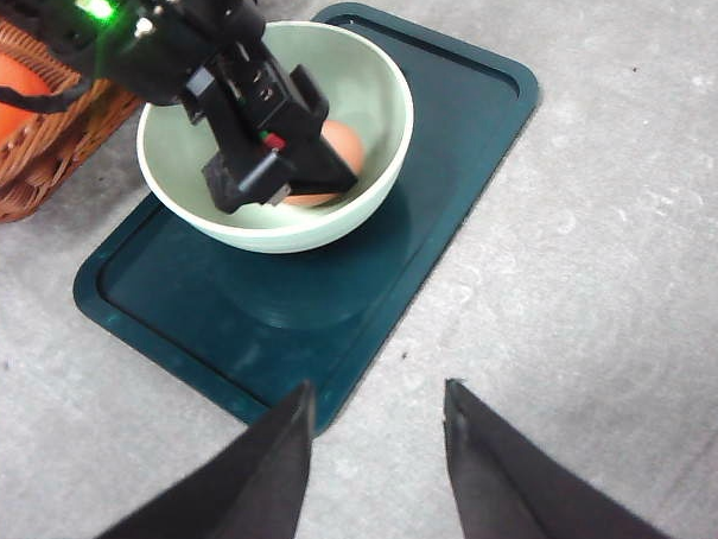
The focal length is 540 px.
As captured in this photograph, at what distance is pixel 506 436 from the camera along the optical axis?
95mm

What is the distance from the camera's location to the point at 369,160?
29.6 cm

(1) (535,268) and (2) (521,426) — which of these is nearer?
(2) (521,426)

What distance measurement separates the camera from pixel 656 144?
31.3 cm

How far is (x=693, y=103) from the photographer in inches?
12.75

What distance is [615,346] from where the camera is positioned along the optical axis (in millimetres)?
262

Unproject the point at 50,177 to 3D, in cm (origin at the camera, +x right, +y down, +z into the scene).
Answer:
(-18.1, -5.4, 32.4)

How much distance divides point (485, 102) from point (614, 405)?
192 millimetres

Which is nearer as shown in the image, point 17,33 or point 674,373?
point 674,373

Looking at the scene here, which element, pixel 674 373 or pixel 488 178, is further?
pixel 488 178

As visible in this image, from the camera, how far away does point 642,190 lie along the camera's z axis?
300 mm

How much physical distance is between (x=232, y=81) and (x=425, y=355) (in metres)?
0.15

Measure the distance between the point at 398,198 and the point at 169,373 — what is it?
15.4cm

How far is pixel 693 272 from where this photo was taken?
27.6 cm

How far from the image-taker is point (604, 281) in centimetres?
27.8

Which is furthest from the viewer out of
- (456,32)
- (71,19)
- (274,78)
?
(456,32)

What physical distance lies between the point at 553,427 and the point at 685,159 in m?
0.18

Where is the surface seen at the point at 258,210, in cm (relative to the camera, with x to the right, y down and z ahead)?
(-5.6, -3.3, 30.3)

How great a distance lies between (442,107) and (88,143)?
219 millimetres

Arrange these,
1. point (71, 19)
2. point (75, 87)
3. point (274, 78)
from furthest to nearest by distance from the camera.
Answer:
point (75, 87) → point (274, 78) → point (71, 19)

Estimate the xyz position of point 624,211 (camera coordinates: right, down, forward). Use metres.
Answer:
(0.148, -0.032, 0.295)

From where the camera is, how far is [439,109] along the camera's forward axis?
1.095 ft

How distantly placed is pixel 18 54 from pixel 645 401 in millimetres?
441
